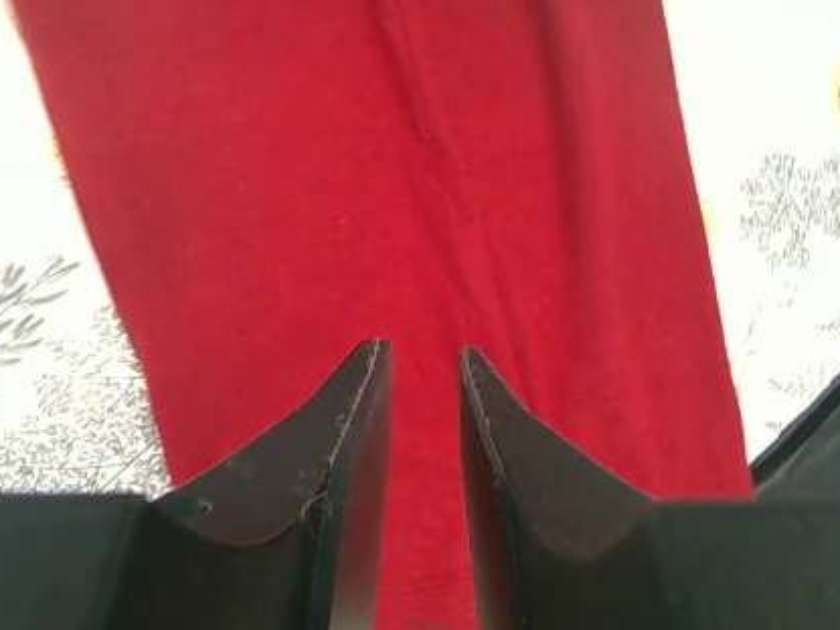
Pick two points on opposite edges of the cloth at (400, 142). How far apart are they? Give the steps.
True span ≈ 22.8 cm
Edge pixels: (96, 247), (668, 50)
Span in pixels = √((668 − 96)² + (247 − 50)²) = 605 px
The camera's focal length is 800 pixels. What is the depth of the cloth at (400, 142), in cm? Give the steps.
Depth = focal length × true span / span in pixels = 800 × 22.8 / 605 = 30.1 cm
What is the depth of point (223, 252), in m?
0.278
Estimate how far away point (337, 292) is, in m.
0.293
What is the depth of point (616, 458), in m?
0.341
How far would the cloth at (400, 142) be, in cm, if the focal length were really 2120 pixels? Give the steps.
Depth = focal length × true span / span in pixels = 2120 × 22.8 / 605 = 79.9 cm
